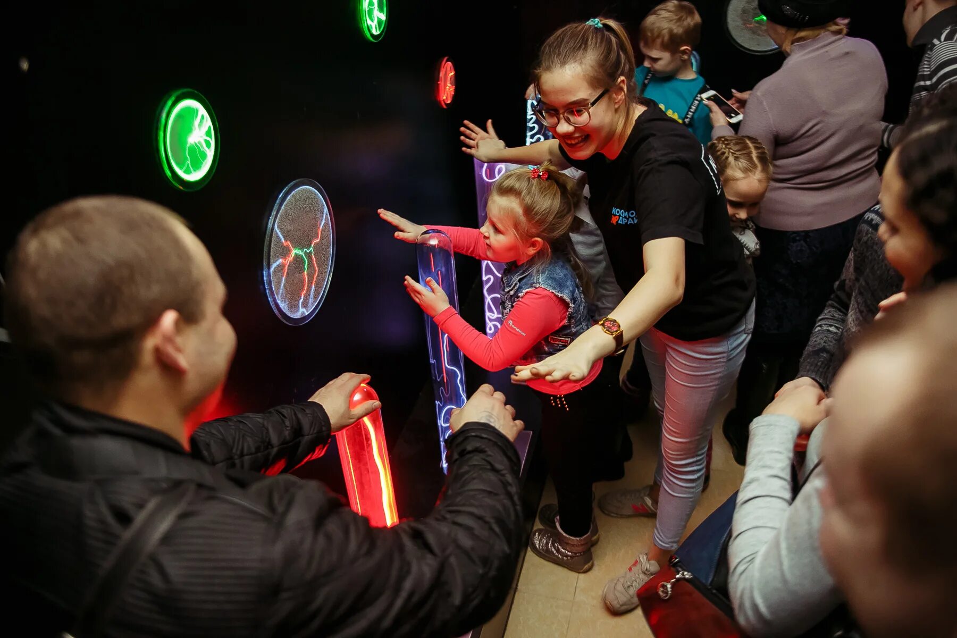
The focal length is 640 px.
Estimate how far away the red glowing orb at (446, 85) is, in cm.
274.0
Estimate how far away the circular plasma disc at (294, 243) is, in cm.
169.1
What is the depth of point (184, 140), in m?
1.22
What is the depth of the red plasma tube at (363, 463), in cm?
174.9
